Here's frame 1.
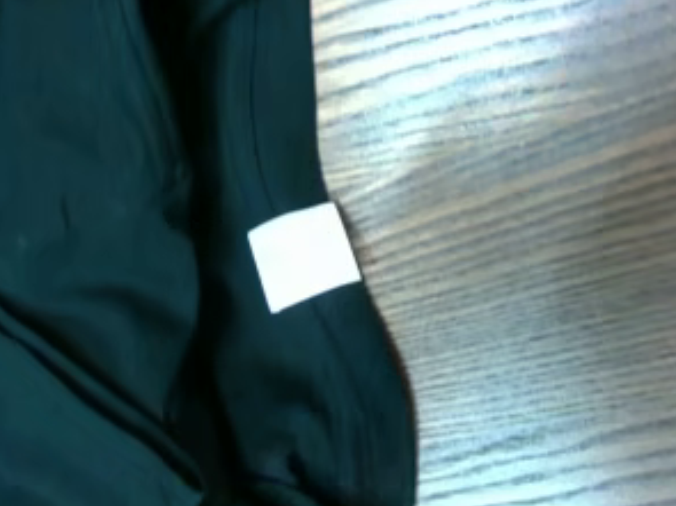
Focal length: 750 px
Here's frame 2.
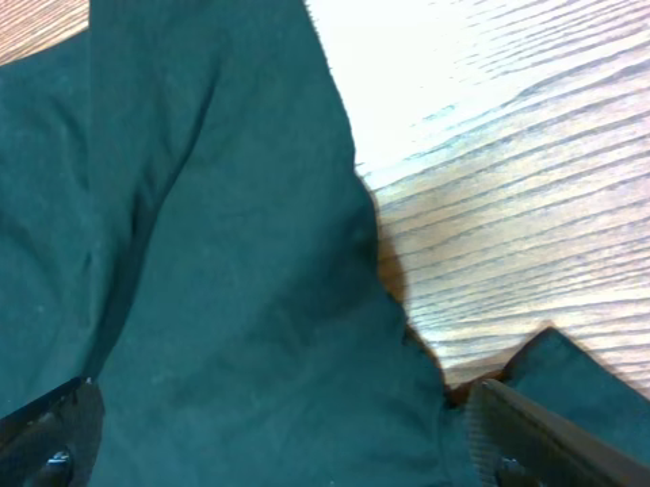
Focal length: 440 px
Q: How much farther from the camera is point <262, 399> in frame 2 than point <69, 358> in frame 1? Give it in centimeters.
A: 5 cm.
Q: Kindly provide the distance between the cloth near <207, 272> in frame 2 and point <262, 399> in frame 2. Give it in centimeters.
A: Roughly 9 cm.
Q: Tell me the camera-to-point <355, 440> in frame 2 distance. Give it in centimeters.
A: Roughly 29 cm.
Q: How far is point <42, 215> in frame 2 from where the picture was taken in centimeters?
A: Roughly 29 cm.
